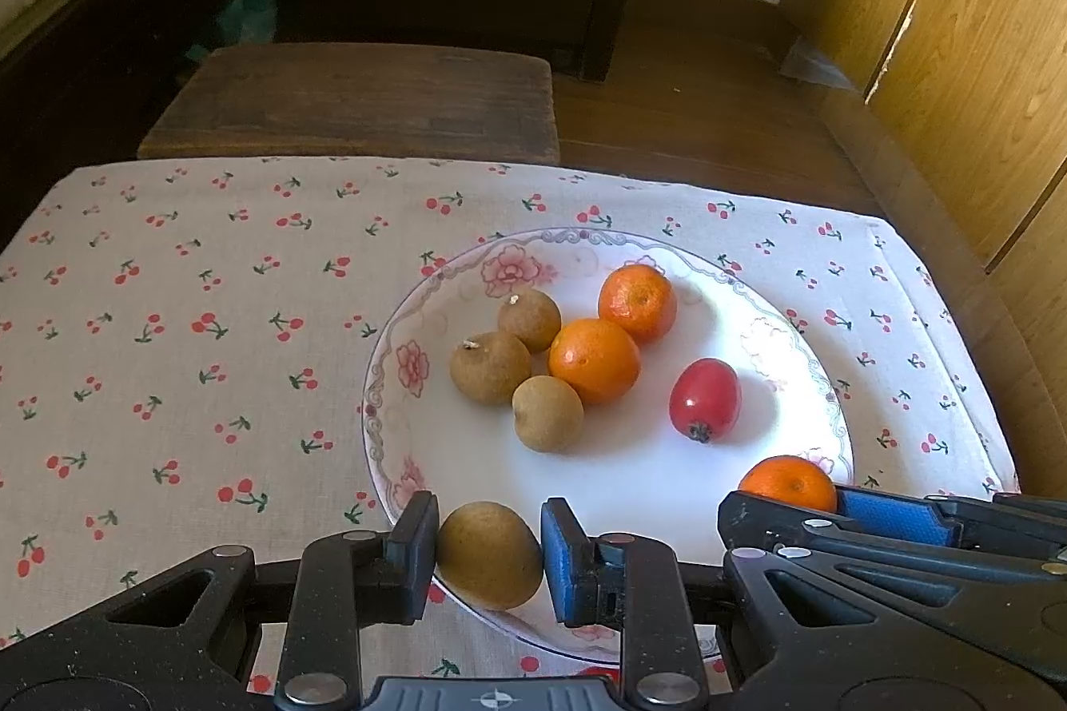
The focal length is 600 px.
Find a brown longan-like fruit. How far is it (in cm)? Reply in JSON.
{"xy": [490, 555], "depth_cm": 13.5}
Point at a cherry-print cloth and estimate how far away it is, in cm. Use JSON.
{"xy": [138, 346], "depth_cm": 23.7}
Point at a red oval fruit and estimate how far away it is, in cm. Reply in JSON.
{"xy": [703, 399], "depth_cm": 21.9}
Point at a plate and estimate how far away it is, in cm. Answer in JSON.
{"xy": [392, 346], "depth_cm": 21.5}
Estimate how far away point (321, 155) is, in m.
0.334
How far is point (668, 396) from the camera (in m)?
0.244
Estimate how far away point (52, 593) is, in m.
0.165
